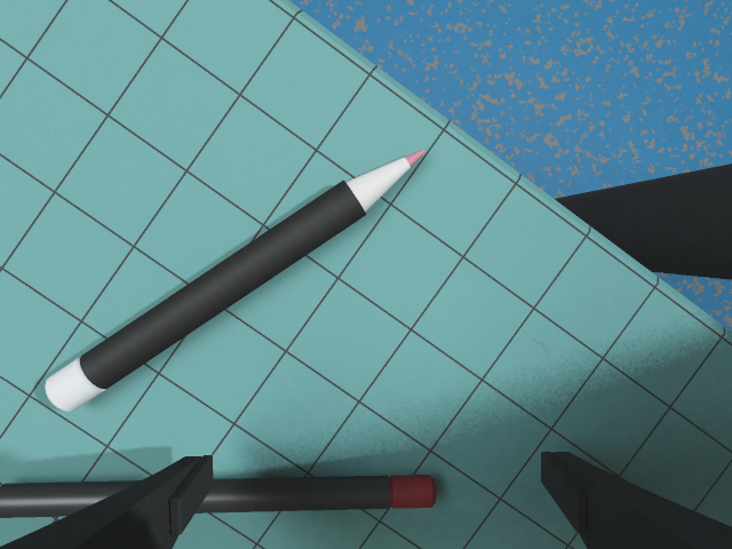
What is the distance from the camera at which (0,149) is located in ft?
0.451

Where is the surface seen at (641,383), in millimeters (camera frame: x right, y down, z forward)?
(78, 31, 150)

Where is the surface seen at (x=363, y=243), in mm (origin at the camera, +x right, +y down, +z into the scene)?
(-1, -9, 143)

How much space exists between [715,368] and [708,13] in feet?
3.002

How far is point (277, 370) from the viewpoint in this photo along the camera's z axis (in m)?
0.145

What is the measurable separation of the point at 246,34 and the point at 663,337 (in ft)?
0.462

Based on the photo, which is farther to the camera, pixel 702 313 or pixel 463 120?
pixel 463 120

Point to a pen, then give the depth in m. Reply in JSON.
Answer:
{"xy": [235, 494], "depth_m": 0.138}

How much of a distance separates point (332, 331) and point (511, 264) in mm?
53

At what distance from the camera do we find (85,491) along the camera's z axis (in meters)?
0.137

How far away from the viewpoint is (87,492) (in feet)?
0.450

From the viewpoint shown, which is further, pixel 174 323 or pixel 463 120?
pixel 463 120

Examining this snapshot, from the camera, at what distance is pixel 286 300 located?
0.471 feet

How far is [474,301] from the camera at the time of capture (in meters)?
0.146

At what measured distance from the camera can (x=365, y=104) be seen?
14.1cm

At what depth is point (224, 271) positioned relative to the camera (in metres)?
0.132

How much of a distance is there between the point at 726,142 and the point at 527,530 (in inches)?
35.98
